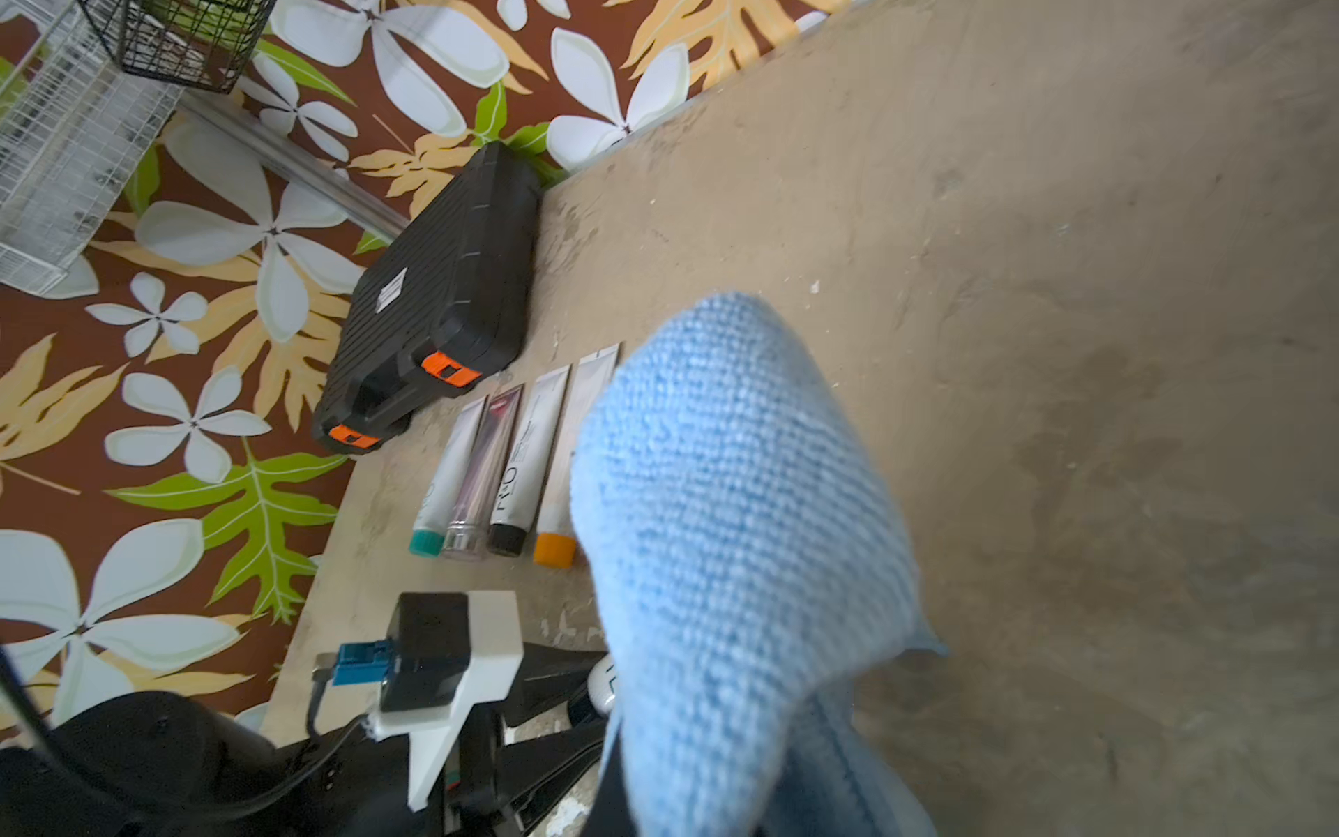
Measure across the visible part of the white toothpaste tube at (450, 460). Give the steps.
Real size ≈ 16.0 cm
Endpoints: (421, 555), (469, 402)
Size in pixels = √((469 - 421)² + (555 - 402)²) = 160 px
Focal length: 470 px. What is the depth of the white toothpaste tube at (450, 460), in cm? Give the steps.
Depth = focal length · real size / size in pixels = 470 · 16.0 / 160 = 47.0 cm
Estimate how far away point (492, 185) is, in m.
0.526
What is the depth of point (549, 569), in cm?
36.7
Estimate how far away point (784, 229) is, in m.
0.328
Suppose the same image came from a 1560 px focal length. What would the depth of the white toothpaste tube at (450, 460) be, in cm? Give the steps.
Depth = focal length · real size / size in pixels = 1560 · 16.0 / 160 = 156.0 cm
